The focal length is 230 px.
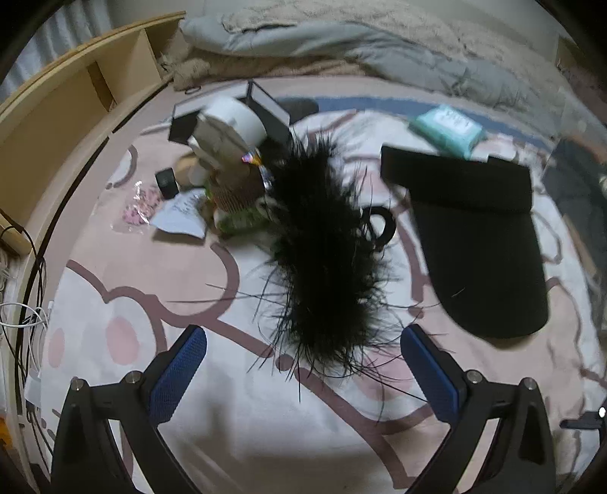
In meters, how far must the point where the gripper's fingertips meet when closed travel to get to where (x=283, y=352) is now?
0.04

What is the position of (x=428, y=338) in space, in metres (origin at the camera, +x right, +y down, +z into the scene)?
(0.057, 0.035, 0.089)

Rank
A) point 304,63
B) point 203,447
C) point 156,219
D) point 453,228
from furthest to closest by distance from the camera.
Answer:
point 304,63, point 156,219, point 453,228, point 203,447

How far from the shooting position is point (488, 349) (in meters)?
0.14

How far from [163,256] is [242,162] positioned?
12.6 cm

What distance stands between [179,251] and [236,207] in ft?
0.26

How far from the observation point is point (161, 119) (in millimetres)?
381

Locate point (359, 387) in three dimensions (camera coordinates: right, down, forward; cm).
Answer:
(4.0, 8.7, 13.9)

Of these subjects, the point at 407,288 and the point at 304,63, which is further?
the point at 304,63

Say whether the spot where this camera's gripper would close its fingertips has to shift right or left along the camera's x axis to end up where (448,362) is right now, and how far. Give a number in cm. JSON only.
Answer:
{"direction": "right", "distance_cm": 5.8}

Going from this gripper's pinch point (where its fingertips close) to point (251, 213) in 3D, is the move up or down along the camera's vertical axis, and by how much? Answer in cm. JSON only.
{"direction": "up", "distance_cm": 7.5}

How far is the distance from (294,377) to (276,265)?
0.10m

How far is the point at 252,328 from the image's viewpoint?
0.561ft

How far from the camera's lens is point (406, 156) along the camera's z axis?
19.5 centimetres

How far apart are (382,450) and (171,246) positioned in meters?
0.26

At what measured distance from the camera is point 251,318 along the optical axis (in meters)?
0.17

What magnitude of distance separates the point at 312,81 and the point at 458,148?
38.1 cm

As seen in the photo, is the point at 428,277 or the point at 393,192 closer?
the point at 428,277

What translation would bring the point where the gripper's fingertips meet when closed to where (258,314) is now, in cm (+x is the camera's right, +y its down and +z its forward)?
(-3.3, 0.8, 4.7)

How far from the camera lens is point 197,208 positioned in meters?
0.23

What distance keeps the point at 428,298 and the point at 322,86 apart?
1.560 ft

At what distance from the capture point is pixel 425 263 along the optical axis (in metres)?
0.18

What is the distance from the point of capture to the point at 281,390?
0.14 meters

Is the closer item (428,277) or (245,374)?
(245,374)

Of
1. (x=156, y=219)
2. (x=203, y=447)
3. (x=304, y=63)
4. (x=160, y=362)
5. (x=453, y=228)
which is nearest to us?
(x=160, y=362)

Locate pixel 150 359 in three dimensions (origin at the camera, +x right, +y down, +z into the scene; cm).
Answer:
(-12.8, 8.4, 15.3)

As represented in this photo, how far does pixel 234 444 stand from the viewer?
120 millimetres
